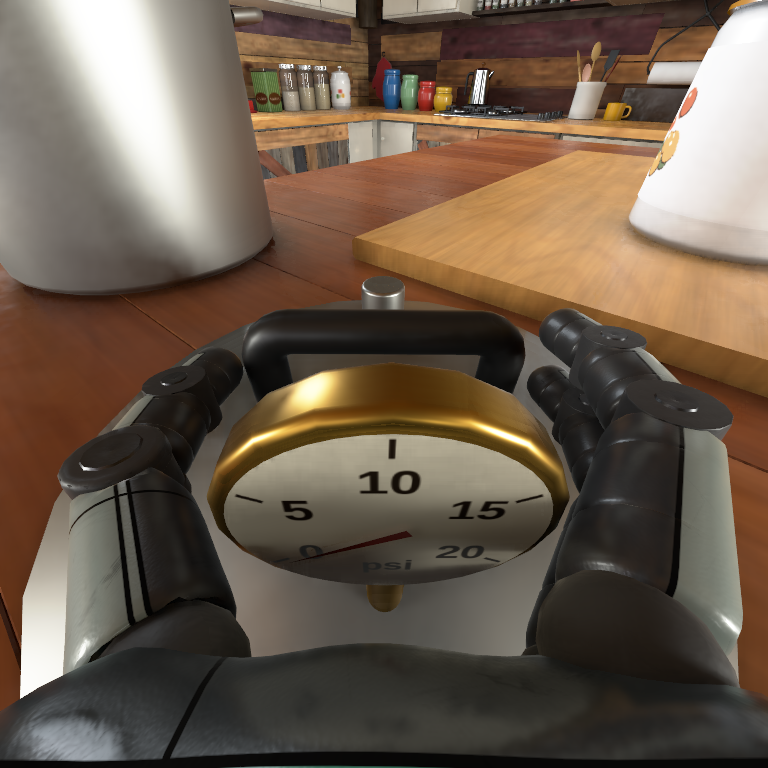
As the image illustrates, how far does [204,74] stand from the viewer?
9.54 inches

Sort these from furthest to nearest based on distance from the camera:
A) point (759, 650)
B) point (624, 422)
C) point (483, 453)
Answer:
point (759, 650) > point (624, 422) > point (483, 453)

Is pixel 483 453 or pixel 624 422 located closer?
pixel 483 453

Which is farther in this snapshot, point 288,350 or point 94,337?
point 94,337

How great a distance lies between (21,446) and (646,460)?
251 millimetres

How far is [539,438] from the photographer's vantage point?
0.04 metres

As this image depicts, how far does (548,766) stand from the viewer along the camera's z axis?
0.02m

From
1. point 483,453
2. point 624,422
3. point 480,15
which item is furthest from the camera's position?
point 480,15

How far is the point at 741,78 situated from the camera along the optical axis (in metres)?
0.25

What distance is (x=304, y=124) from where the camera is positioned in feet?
6.40

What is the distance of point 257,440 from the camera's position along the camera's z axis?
40 millimetres

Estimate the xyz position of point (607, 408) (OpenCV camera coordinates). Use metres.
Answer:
(0.053, 0.006, 0.078)

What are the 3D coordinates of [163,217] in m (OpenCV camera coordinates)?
(-0.173, -0.130, 0.258)

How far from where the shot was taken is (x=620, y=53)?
1939 mm

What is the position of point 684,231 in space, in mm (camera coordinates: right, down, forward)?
(273, -139, 300)

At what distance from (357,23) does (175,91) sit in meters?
3.58

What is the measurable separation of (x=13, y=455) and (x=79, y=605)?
0.18 meters

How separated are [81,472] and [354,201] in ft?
1.78

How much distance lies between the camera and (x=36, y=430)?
173 millimetres

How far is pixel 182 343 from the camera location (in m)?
0.23

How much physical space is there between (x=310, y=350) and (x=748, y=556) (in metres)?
0.19

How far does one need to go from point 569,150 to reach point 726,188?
0.91m
